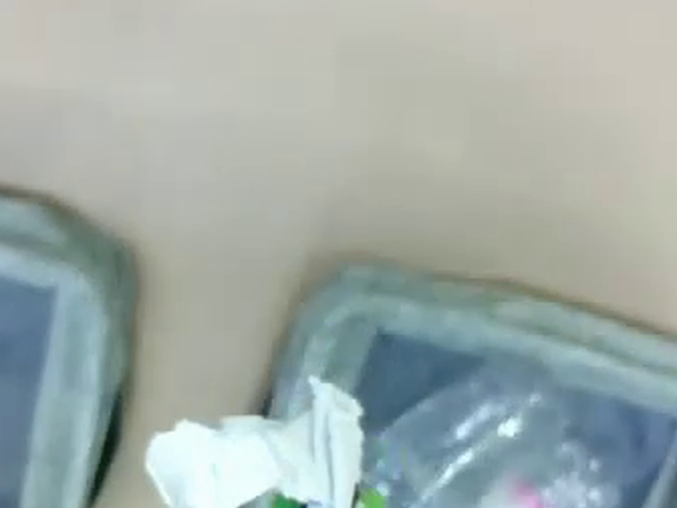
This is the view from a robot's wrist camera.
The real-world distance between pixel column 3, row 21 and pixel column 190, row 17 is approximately 10 centimetres.
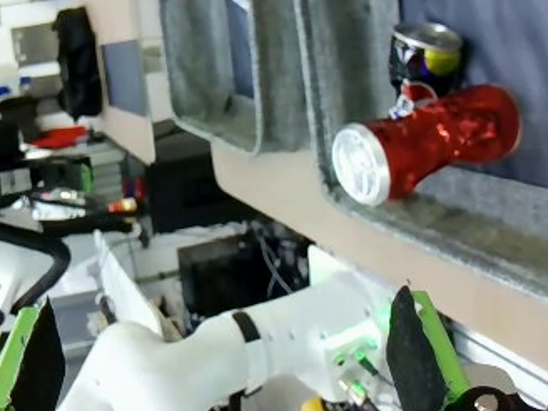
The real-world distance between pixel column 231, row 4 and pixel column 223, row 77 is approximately 11 centimetres.
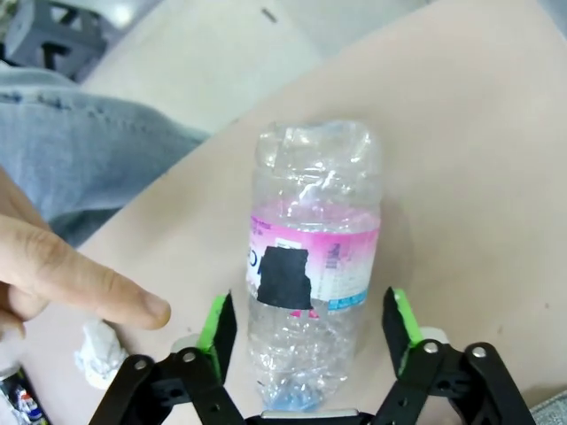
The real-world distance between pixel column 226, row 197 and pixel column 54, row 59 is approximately 176 centimetres.
